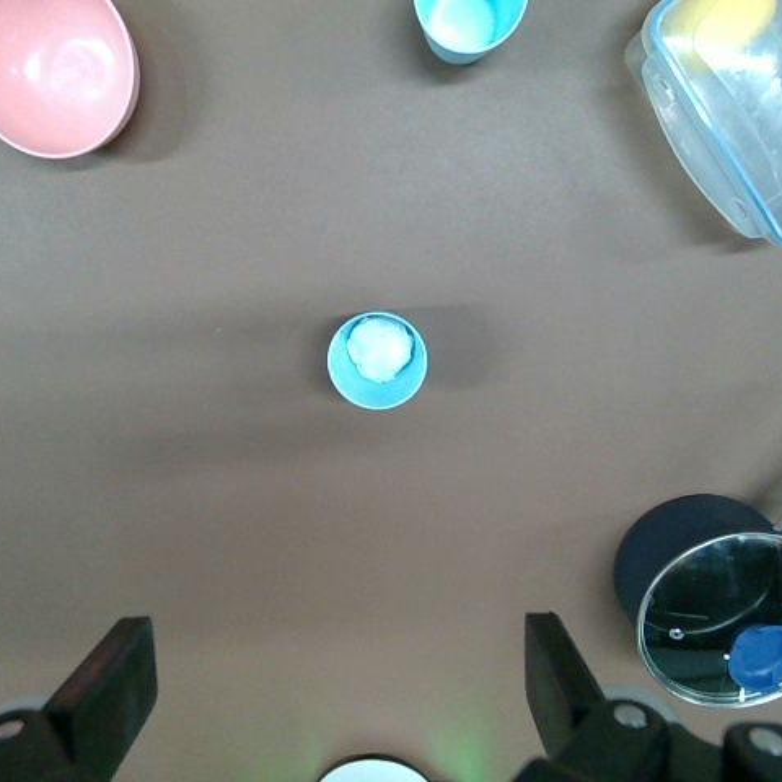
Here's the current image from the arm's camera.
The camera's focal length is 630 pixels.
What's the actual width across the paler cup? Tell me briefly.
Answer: The estimated width of the paler cup is 3.3 inches.
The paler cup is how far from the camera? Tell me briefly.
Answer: The distance between the lens and the paler cup is 21.5 inches.
